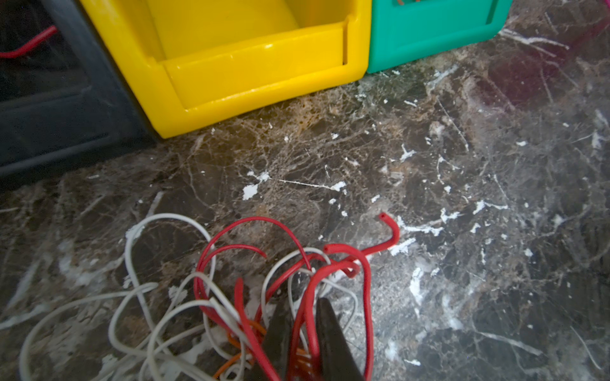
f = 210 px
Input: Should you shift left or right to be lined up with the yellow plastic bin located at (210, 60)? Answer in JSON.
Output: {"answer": "left"}
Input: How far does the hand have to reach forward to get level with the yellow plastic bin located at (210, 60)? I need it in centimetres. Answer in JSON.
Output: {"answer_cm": 4.8}
